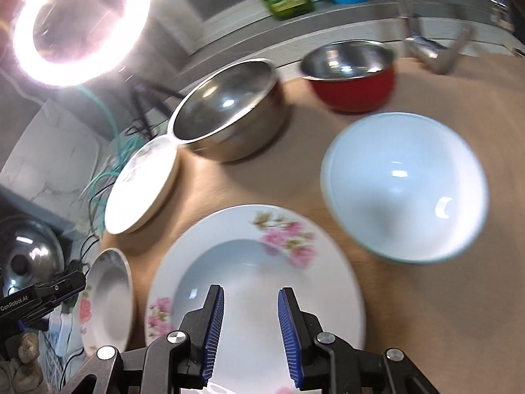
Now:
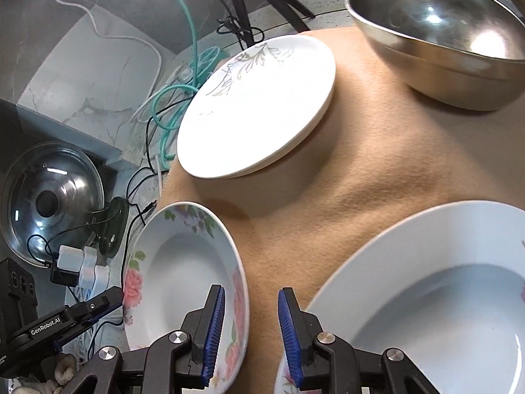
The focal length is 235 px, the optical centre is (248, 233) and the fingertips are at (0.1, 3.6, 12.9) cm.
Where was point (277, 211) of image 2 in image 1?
[152, 247]
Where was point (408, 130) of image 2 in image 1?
[208, 186]
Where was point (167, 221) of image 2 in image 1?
[102, 262]
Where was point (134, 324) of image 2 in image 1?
[88, 333]
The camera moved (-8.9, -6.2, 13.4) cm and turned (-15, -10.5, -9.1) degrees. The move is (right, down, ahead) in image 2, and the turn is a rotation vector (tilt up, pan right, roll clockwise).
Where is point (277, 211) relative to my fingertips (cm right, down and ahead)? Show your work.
Same point in image 1: (152, 247)
Lens distortion: too large to triangulate
Estimated depth ≈ 17.3 cm
Right of the camera = (x - centre x) · depth / focal length = (277 - 248) · 17.3 / 235 = 2.1 cm
Down from the camera = (y - centre y) · depth / focal length = (211 - 233) · 17.3 / 235 = -1.6 cm
From the fingertips = (right, down, depth) - fingertips = (2.1, -1.6, 17.3) - (0.1, 3.6, 12.9) = (2.0, -5.2, 4.4) cm
Between the fingers? no
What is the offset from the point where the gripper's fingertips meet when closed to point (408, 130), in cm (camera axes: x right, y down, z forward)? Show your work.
Same point in image 1: (208, 186)
Lens distortion: too large to triangulate
Estimated depth ≈ 12.0 cm
Right of the camera ≈ 10.7 cm
Down from the camera ≈ -6.9 cm
From the fingertips = (right, down, depth) - fingertips = (10.7, -6.9, 12.0) - (0.1, 3.6, 12.9) = (10.6, -10.5, -0.9) cm
Between the fingers? no
